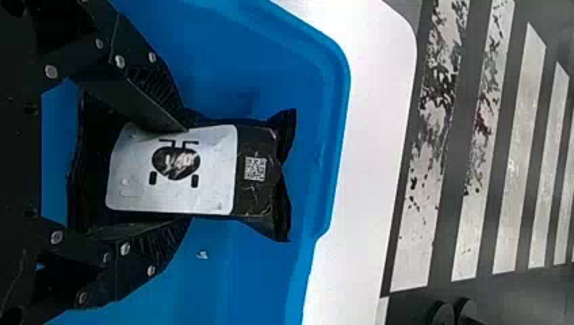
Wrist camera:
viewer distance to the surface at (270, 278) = 0.2 metres
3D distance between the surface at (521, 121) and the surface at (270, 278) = 3.3 metres
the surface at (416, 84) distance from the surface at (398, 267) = 1.1 metres
